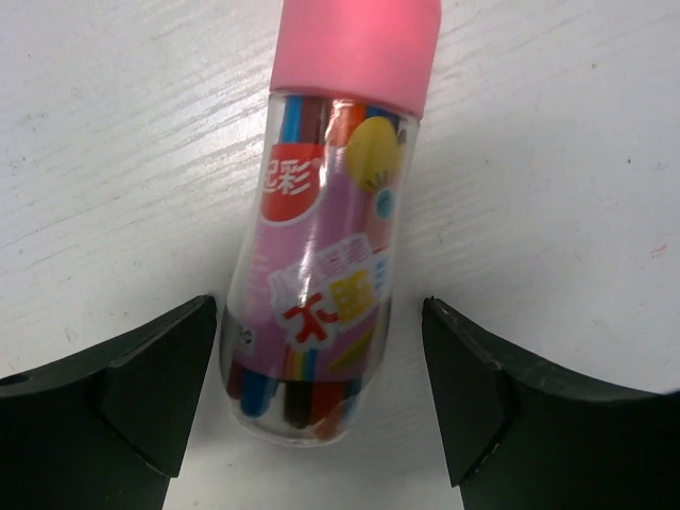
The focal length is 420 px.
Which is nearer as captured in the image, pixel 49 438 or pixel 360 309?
pixel 49 438

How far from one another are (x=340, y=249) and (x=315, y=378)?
0.037 meters

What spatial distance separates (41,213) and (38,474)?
0.111m

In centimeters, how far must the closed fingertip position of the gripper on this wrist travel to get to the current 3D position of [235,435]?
6.4

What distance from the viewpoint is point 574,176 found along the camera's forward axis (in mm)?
141

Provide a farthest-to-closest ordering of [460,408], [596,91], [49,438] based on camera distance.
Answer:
[596,91] → [460,408] → [49,438]

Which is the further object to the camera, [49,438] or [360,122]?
[360,122]

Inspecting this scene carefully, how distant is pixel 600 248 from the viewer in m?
0.146

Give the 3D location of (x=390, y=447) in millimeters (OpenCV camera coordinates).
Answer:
(23, 75, 165)

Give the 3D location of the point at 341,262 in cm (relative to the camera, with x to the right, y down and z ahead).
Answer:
(0.3, 0.1, 11.0)

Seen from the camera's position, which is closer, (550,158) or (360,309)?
(360,309)

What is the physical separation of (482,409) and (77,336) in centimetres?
14.5

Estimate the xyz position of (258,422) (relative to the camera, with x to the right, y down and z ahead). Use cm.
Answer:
(-2.1, 4.7, 11.9)

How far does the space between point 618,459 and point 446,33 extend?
0.126 metres

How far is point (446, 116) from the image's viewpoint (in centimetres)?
13.7

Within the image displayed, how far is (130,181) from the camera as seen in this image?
143 mm

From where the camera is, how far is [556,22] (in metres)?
0.130

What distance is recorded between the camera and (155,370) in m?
0.101

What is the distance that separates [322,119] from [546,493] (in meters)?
0.091

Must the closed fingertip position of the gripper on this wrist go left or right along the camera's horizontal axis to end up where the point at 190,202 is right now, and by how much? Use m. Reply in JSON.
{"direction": "left", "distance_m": 0.044}

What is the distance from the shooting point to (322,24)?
102 mm

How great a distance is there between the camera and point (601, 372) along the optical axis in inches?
6.16

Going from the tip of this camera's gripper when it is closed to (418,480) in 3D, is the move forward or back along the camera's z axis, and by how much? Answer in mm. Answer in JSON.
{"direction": "forward", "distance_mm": 19}

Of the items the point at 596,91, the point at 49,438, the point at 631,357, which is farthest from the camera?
the point at 631,357

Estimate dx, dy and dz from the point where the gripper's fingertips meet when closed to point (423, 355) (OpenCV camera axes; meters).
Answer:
(0.040, 0.019, 0.007)

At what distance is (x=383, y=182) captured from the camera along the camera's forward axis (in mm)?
111
